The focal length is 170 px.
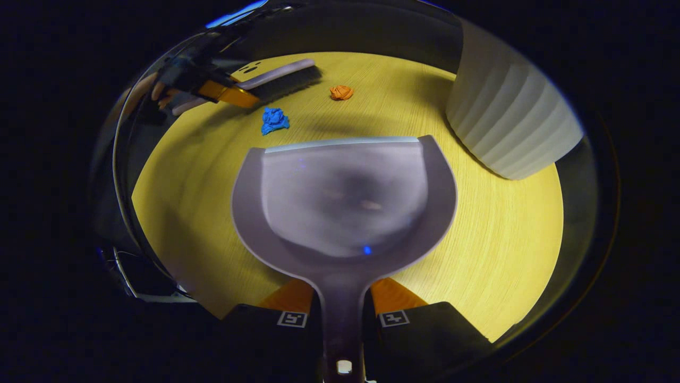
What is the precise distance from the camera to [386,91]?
217mm

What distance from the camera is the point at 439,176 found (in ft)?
0.466

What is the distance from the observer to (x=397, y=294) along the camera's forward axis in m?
0.089

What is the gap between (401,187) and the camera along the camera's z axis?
0.157m

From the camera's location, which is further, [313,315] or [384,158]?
[384,158]

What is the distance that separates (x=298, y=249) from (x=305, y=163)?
0.318 feet

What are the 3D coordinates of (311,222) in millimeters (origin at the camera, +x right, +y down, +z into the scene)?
(-28, 28, 156)

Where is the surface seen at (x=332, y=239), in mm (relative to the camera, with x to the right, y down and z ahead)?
(-7, 45, 149)

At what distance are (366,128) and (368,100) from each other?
0.068m

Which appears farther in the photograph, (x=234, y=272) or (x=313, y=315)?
(x=234, y=272)

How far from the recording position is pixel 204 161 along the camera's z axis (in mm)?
206

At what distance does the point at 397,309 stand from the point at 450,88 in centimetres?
40.0

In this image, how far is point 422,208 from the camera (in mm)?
148

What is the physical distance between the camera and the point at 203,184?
0.625 ft

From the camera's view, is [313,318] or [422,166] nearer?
[313,318]

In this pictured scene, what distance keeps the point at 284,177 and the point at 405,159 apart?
0.418 feet

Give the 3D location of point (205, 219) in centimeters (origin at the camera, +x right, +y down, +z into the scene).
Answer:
(-18.2, 3.7, 17.2)

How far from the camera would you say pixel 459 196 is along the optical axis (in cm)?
15.0

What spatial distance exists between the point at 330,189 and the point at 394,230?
0.075 meters

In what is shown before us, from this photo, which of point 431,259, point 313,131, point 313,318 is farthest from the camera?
point 313,131

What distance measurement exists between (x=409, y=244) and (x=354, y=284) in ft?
0.195

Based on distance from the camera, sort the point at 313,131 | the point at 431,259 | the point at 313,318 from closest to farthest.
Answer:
the point at 313,318 → the point at 431,259 → the point at 313,131

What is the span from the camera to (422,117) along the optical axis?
0.192 metres
